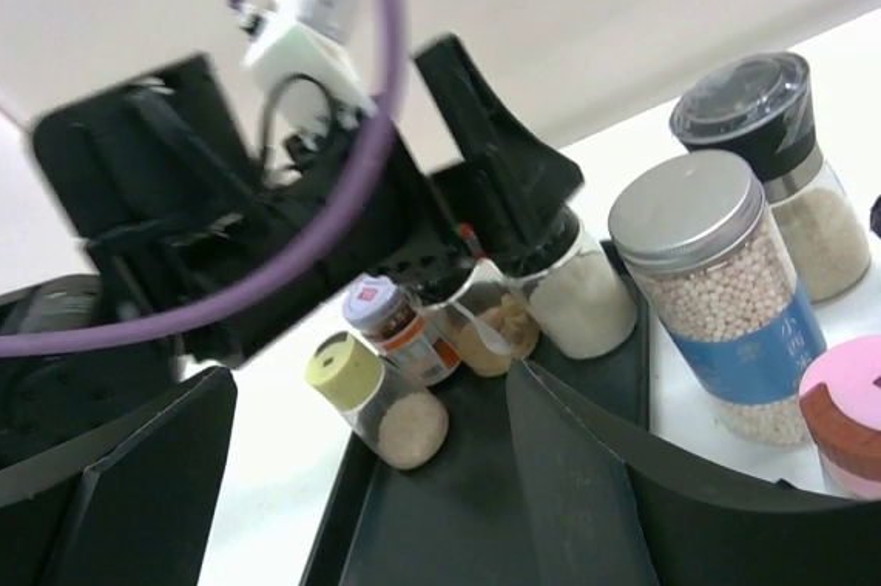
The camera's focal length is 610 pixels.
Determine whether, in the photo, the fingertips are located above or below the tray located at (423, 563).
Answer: In the photo, the fingertips are above the tray located at (423, 563).
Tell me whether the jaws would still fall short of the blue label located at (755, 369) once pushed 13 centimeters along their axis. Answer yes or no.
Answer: No
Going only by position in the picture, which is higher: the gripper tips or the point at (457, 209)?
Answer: The point at (457, 209) is higher in the picture.
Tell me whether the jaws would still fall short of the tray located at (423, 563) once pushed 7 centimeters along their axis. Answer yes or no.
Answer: No
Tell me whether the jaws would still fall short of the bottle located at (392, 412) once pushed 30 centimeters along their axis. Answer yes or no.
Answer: No
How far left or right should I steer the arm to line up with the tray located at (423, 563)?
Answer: 2.7 centimeters to the right to line up with the tray located at (423, 563).
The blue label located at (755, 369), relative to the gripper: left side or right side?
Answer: Right for the blue label located at (755, 369).
